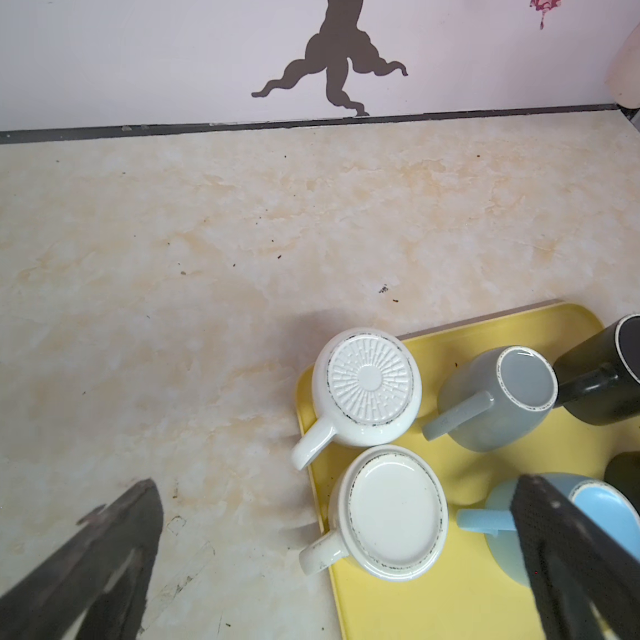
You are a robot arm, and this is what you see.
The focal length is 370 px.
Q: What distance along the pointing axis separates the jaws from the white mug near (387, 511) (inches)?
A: 4.4
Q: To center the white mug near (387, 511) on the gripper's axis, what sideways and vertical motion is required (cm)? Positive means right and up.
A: (3.8, -16.5)
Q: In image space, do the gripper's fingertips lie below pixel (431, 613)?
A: no
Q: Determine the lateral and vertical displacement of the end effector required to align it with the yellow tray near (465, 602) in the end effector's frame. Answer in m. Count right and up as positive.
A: (0.111, -0.272)
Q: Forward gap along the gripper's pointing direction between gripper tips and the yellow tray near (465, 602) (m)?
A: 0.108
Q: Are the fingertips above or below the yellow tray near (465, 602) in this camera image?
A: above
